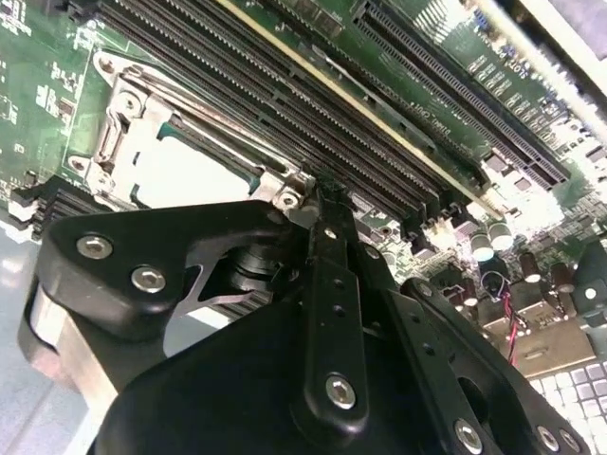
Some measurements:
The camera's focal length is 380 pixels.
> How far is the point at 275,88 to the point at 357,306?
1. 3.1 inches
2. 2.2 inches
1
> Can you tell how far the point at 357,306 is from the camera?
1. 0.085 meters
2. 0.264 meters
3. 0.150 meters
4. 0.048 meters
1
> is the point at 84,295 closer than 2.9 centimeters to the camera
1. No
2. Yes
1
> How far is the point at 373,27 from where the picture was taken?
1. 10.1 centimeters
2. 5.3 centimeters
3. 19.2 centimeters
1
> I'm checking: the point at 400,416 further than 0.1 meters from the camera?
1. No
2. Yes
1
